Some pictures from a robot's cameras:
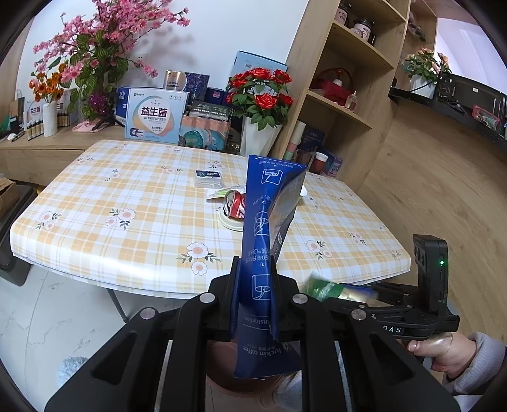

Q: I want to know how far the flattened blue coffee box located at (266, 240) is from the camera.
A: Roughly 10.6 cm
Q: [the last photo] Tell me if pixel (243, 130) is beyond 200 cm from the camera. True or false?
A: False
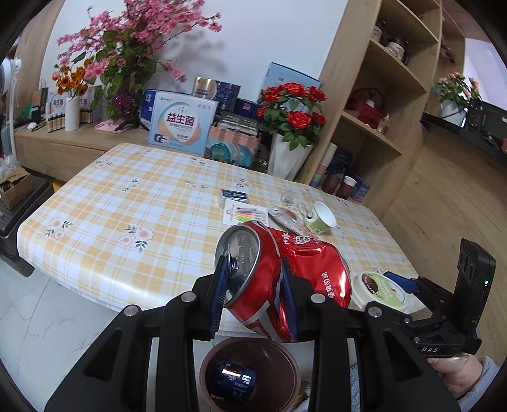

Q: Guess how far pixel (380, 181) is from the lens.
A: Roughly 86.1 cm
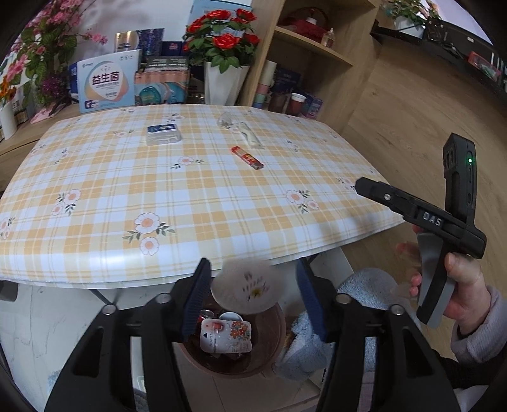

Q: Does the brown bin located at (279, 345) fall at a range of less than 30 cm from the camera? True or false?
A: False
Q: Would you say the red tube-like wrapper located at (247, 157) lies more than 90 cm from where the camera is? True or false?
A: False
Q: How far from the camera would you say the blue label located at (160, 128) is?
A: Roughly 38.5 cm
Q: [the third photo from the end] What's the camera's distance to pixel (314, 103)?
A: Roughly 100.0 cm
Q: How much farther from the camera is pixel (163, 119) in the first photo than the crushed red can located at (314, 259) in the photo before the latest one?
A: 57.8 cm
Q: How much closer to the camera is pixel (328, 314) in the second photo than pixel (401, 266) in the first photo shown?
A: 44.7 cm
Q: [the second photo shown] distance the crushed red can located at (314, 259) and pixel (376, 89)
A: Roughly 121.1 cm
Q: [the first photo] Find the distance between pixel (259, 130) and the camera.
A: Roughly 68.8 cm
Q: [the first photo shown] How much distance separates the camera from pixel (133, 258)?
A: Roughly 27.4 cm
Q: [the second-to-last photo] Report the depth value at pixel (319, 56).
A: Roughly 76.4 cm
